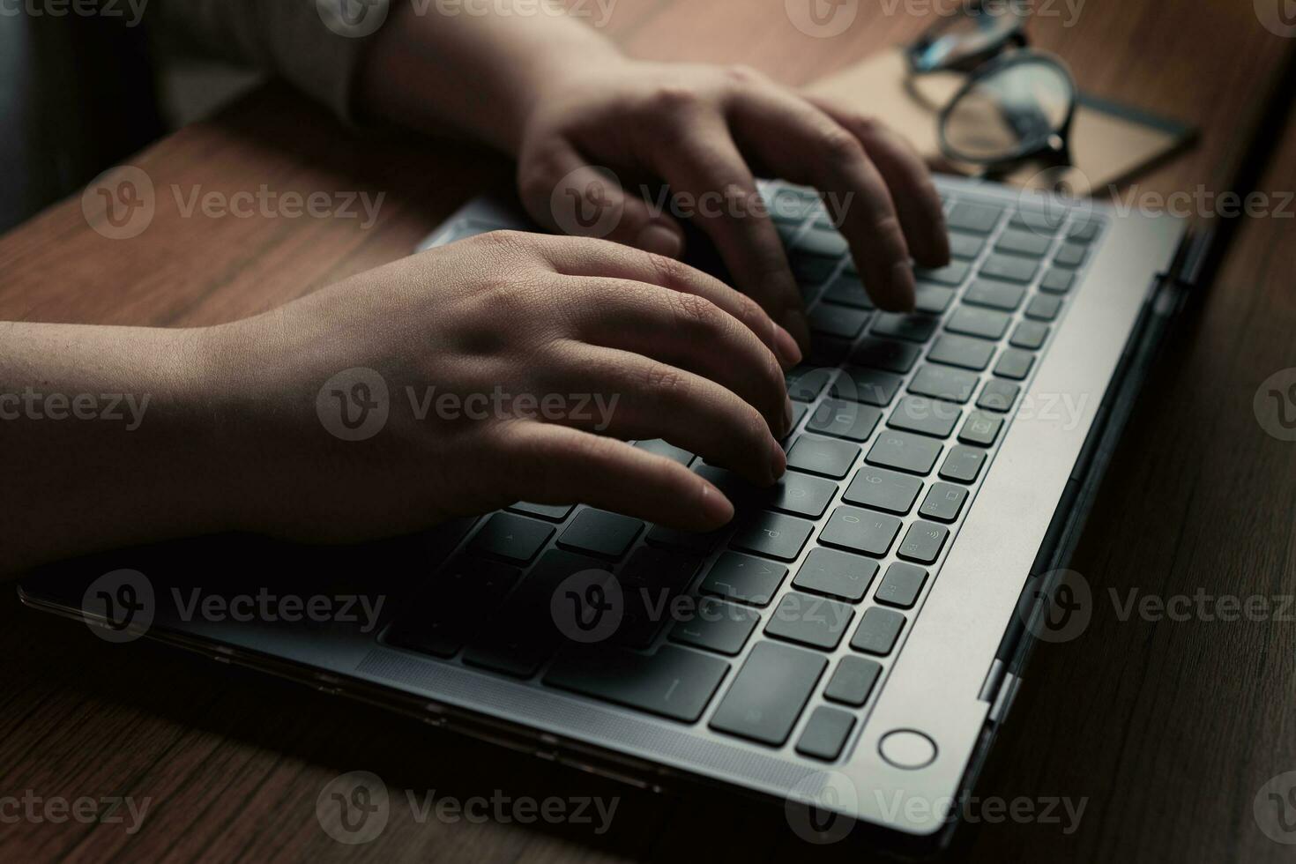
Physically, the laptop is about 30.7 centimeters in length.
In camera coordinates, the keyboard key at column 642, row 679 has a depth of 42.6 centimeters.
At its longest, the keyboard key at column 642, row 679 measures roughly 4.1 centimeters.
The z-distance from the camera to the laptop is 45.3 centimeters.
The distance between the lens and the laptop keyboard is 46.4 centimeters.
